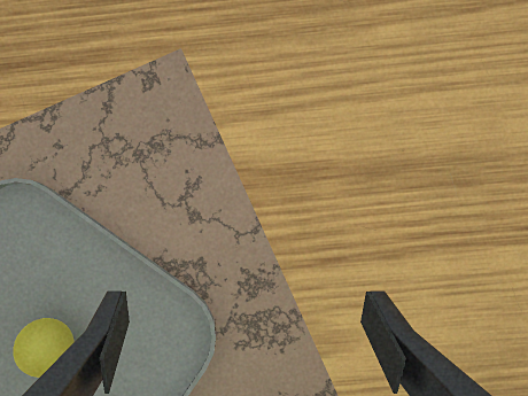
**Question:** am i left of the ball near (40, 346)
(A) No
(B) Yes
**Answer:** (A)

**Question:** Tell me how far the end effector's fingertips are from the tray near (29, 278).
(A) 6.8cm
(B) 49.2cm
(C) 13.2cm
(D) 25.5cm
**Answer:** (D)

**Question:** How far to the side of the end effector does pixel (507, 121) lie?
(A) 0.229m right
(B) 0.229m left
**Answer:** (A)

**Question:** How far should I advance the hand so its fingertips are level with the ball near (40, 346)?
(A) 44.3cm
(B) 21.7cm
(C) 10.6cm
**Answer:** (C)

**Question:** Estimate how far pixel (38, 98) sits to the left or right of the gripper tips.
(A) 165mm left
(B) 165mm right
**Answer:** (A)

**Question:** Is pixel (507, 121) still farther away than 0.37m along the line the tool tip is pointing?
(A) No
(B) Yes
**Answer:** (A)

